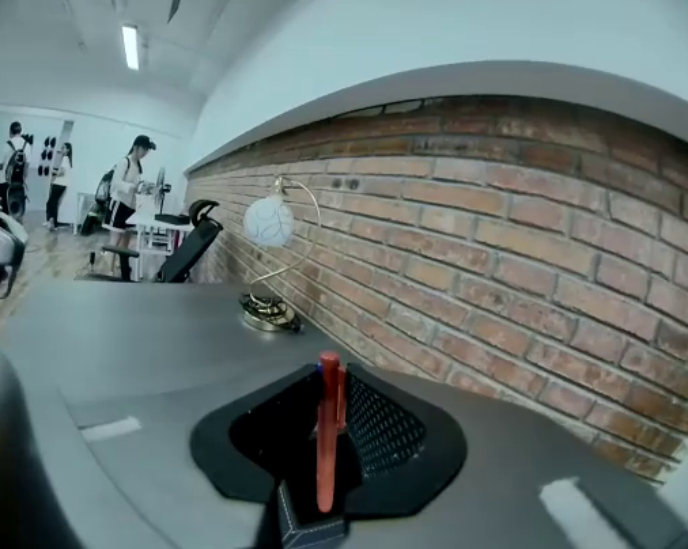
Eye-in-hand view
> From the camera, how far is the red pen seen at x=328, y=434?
10.9cm
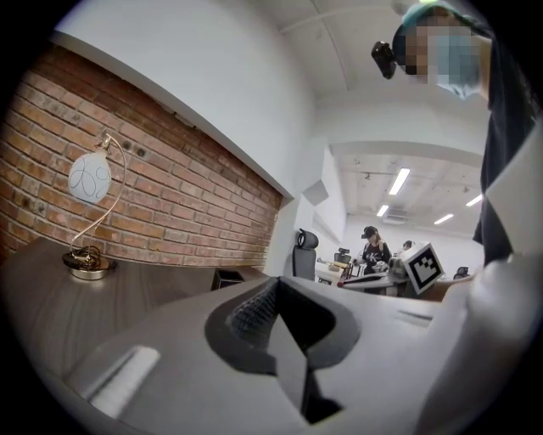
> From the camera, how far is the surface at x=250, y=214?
91.6cm
